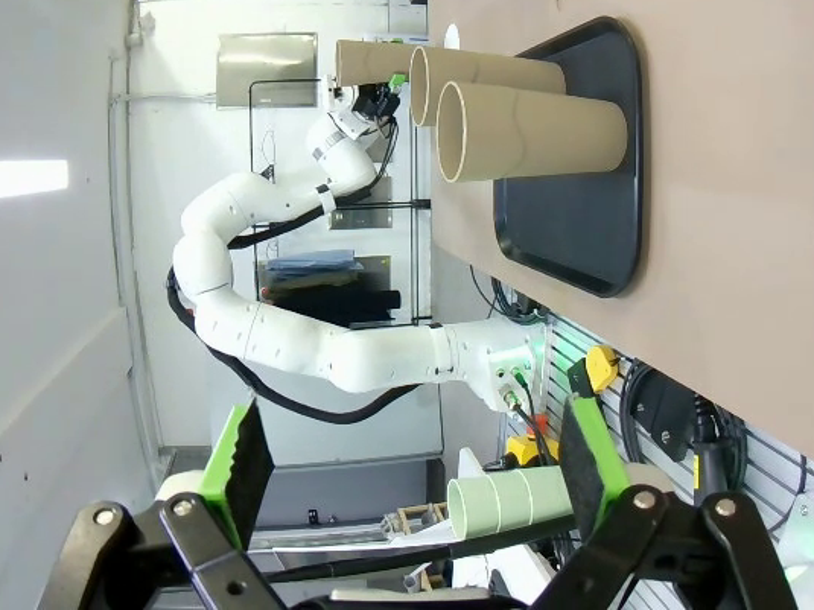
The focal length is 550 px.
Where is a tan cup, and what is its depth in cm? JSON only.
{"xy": [498, 131], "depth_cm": 42.5}
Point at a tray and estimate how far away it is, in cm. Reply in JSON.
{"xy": [566, 225], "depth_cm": 58.6}
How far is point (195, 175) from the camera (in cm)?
404.7
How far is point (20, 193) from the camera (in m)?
2.348
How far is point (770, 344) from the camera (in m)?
0.307
